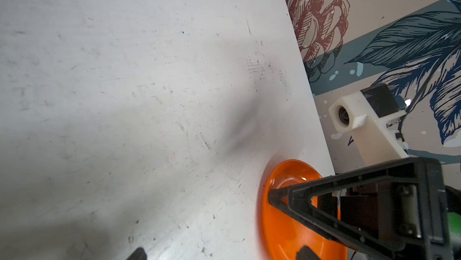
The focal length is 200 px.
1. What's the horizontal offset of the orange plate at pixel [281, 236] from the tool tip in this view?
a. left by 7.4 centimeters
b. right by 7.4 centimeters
b. right by 7.4 centimeters
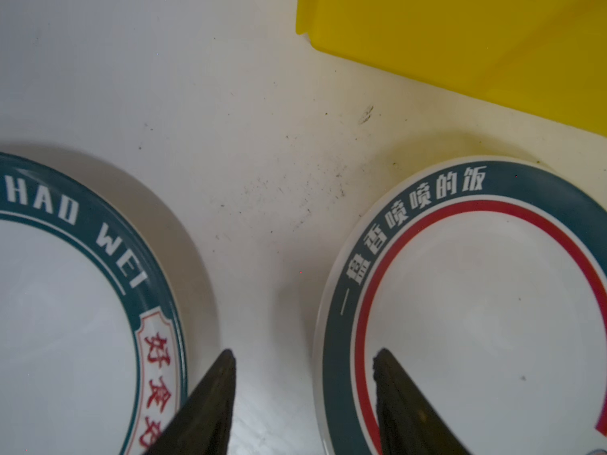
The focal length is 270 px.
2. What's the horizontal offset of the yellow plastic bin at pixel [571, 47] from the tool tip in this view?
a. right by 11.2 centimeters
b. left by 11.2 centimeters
a. right by 11.2 centimeters
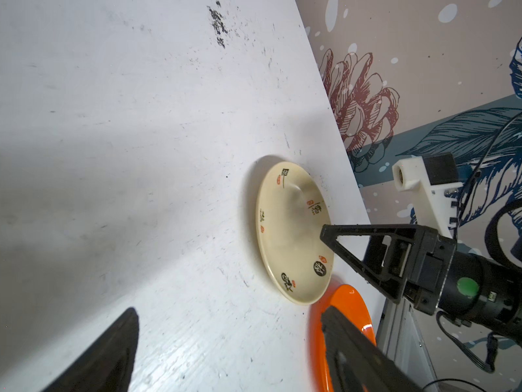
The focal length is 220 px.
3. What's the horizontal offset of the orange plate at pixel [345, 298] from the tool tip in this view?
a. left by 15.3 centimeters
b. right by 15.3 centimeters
b. right by 15.3 centimeters
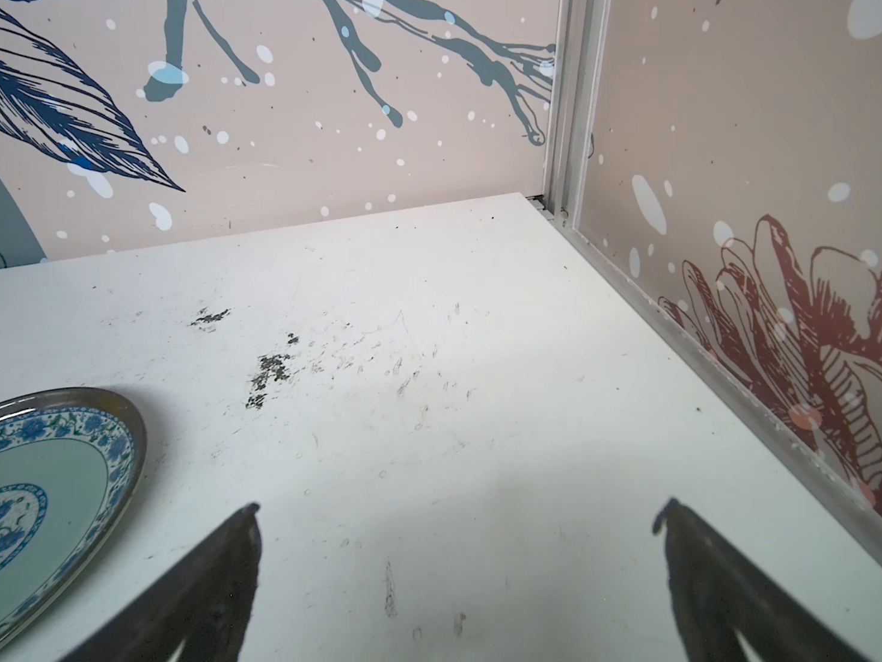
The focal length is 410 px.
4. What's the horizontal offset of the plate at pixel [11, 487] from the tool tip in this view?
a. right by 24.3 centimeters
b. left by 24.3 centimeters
b. left by 24.3 centimeters
